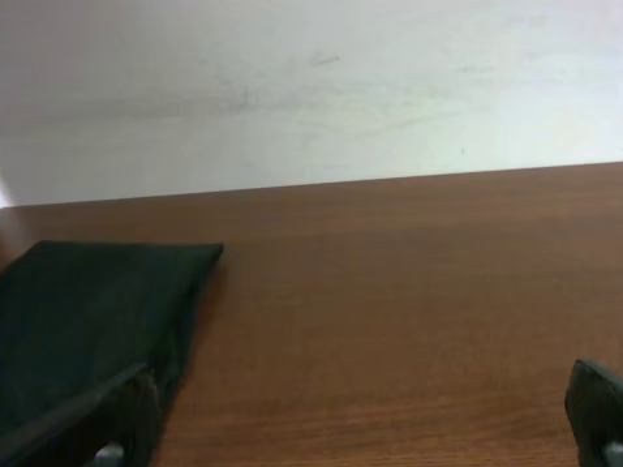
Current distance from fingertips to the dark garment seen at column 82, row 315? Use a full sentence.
The gap from the gripper tips to the dark garment is around 36.4 cm.
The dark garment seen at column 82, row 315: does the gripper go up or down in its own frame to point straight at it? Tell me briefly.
Move down.
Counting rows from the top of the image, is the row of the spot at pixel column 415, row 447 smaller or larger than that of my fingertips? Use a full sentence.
The row number is larger for the spot at pixel column 415, row 447.
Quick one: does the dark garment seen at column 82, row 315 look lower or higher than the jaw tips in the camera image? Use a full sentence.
The dark garment seen at column 82, row 315 is higher in the camera image.
